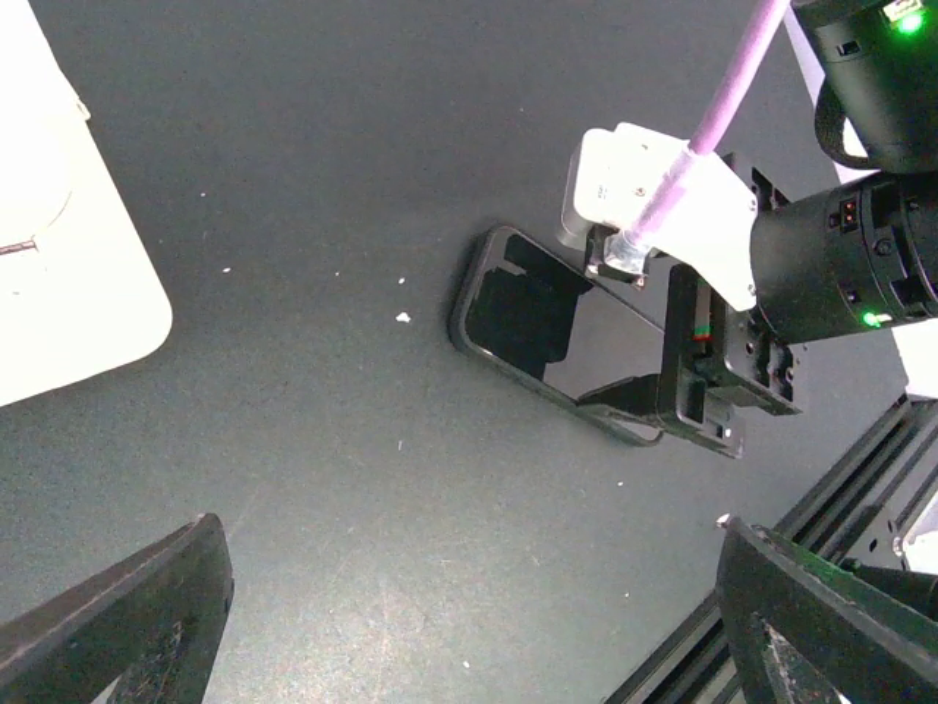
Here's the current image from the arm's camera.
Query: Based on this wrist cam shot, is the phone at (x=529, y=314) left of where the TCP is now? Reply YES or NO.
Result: NO
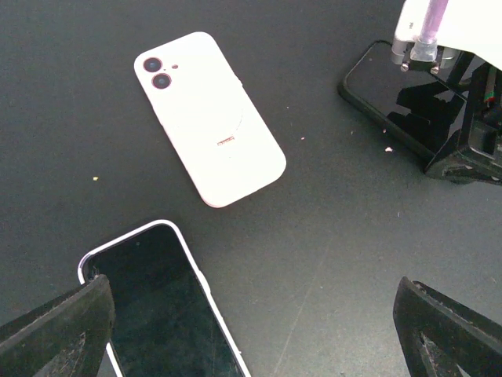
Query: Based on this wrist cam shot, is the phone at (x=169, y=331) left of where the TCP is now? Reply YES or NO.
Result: YES
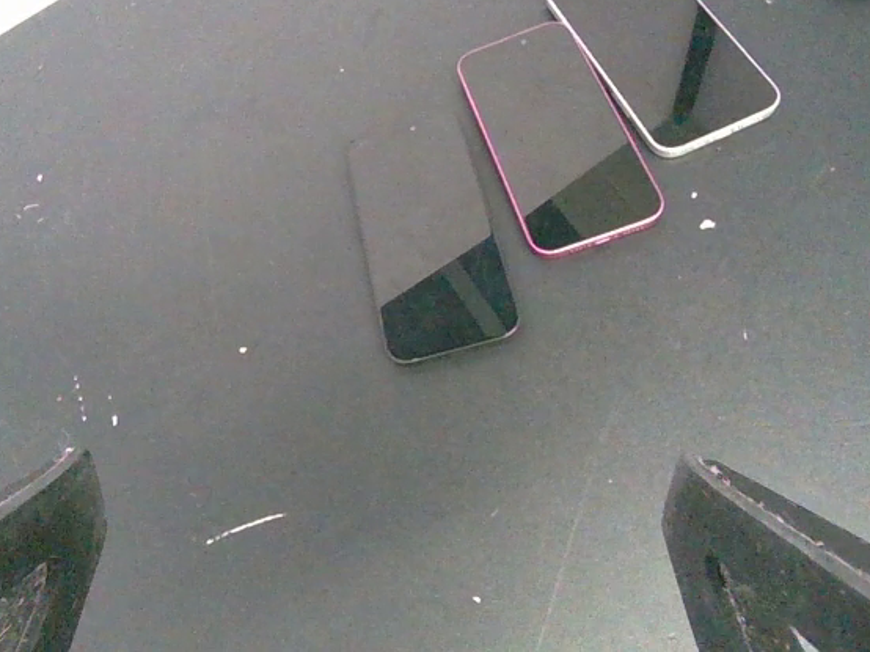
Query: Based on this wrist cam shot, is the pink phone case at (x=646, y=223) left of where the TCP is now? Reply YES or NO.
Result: NO
